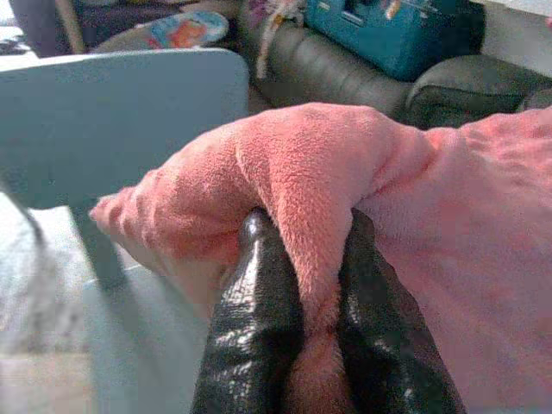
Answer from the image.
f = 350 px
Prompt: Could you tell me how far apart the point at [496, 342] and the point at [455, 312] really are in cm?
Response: 1.2 cm

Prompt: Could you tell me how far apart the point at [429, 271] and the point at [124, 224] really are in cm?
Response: 12.4 cm

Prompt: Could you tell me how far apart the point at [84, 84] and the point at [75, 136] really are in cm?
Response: 7.0 cm

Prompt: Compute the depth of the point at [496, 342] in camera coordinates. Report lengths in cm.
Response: 9.5 cm.

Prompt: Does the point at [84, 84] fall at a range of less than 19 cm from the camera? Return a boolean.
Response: False

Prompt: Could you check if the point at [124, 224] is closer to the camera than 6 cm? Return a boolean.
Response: False

